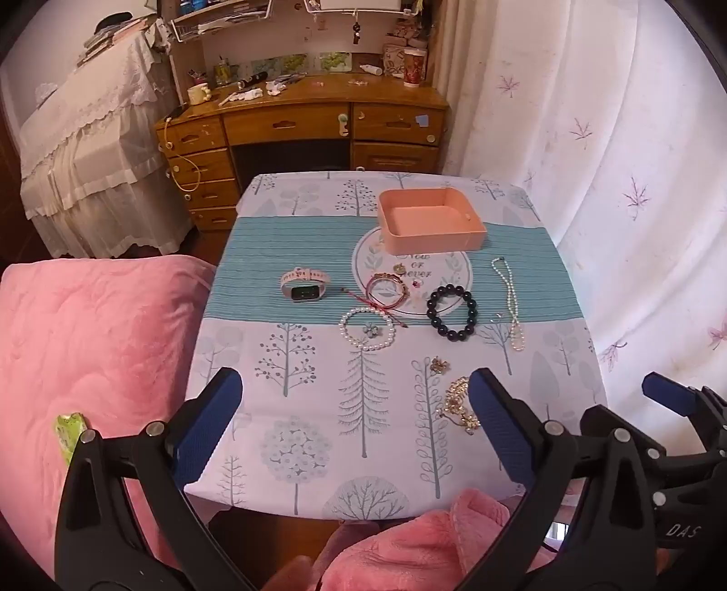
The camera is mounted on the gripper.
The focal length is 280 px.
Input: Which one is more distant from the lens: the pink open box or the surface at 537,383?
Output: the pink open box
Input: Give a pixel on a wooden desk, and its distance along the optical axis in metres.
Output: 309,122, 0.859 m
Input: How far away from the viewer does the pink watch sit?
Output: 0.383 m
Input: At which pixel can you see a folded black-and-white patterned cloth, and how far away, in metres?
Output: no folded black-and-white patterned cloth in view
